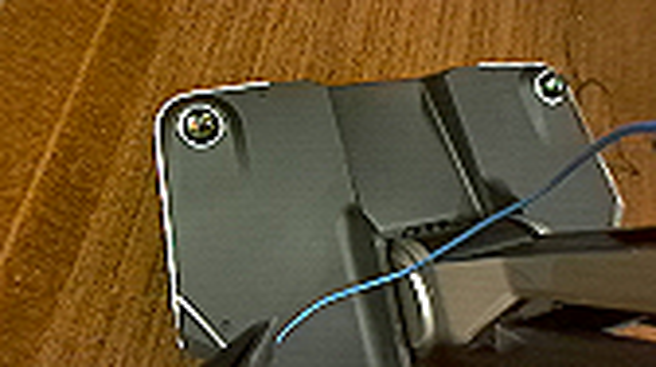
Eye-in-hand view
1. How far into the scene is the surface at (618,60), counting from the camera? A rough figure will do.
105 centimeters
2. How far into the scene is the surface at (345,236), counting from the camera? A rough figure will do.
43 centimeters
3. How far into the scene is the surface at (290,76), counting from the camera? A rough figure will do.
77 centimeters
4. How far into the scene is the surface at (603,80), counting from the camera? A rough figure will do.
102 centimeters
5. How far into the scene is the surface at (76,146), counting from the camera? A rough figure will do.
65 centimeters
6. How far into the scene is the surface at (189,294), counting from the camera? A rough figure will do.
38 centimeters
